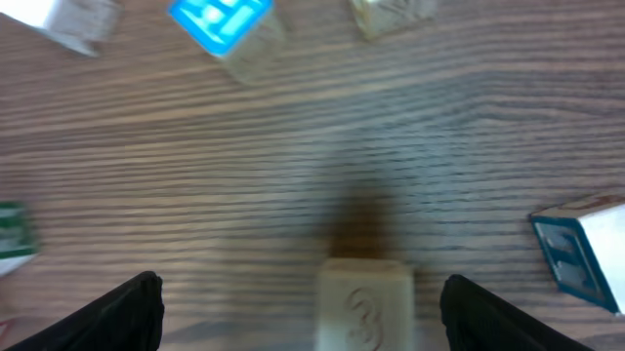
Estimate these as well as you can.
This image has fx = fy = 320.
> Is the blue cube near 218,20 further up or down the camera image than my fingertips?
In the camera image, the blue cube near 218,20 appears further up.
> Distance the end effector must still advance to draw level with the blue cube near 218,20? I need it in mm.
Close to 58 mm.
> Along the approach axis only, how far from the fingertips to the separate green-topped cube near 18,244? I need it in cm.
5.0 cm.
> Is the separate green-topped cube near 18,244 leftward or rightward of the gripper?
Looks like left.
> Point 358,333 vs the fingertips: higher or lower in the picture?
Point 358,333 is lower in the picture.
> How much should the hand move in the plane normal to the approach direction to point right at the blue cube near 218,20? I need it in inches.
To center the blue cube near 218,20 on the tool axis, the gripper moves 1.3 in to the left and 2.9 in up.
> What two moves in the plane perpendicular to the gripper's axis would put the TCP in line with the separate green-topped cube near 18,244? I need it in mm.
It's 139 mm to the left and 22 mm down in the gripper's frame.
